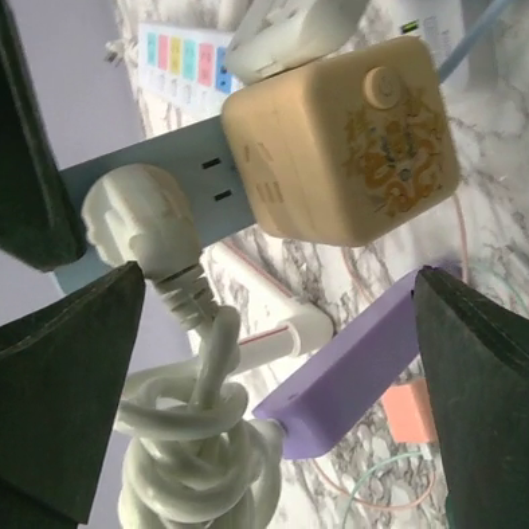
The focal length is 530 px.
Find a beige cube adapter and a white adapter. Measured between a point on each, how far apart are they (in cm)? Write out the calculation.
Beige cube adapter: pixel (341, 142), depth: about 15.3 cm
White adapter: pixel (308, 8), depth: about 15.6 cm
Offset in the image plane: about 4.1 cm
Depth offset = 15.6 - 15.3 = 0.3 cm
Straight-line distance = sqrt(offset in the image plane^2 + depth offset^2) = sqrt(4.1^2 + 0.3^2) = 4.1 cm
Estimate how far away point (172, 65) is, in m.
0.532
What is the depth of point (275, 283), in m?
0.511
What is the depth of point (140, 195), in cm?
15.8
